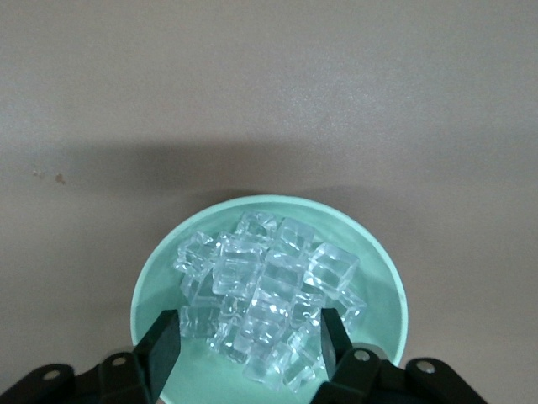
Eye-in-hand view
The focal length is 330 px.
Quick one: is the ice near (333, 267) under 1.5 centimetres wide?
No
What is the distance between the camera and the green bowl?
Approximately 19.2 centimetres
